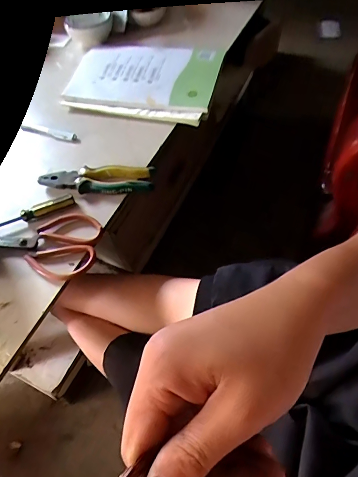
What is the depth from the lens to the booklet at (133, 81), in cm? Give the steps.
Edge pixels: (74, 70), (213, 88)
True size across the line of sight ≈ 28.6 cm
Size in pixels = √((213 − 74)² + (88 − 70)²) = 140 px
Focal length ≈ 360 px
Depth = focal length × true size ÷ size in pixels = 360 × 28.6 ÷ 140 = 73.5 cm
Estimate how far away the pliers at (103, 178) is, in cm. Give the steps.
Edge pixels: (37, 181), (151, 182)
True size across the line of sight ≈ 18.5 cm
Size in pixels = √((151 − 37)² + (182 − 181)²) = 114 px
Depth = focal length × true size ÷ size in pixels = 360 × 18.5 ÷ 114 = 58.4 cm
